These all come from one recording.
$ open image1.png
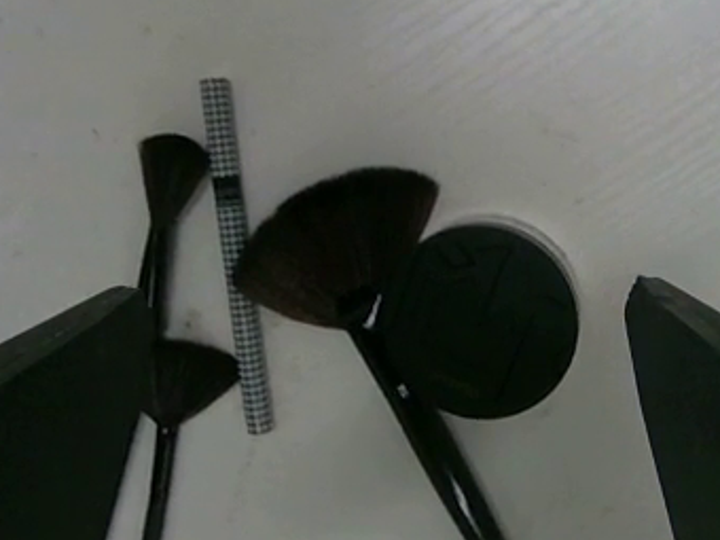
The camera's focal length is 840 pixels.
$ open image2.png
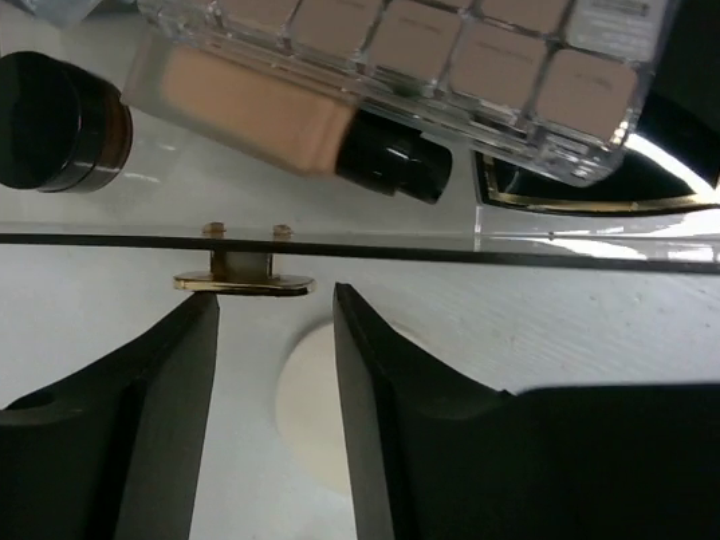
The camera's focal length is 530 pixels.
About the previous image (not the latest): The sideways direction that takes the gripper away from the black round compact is left.
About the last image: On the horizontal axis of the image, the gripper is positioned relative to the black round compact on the right.
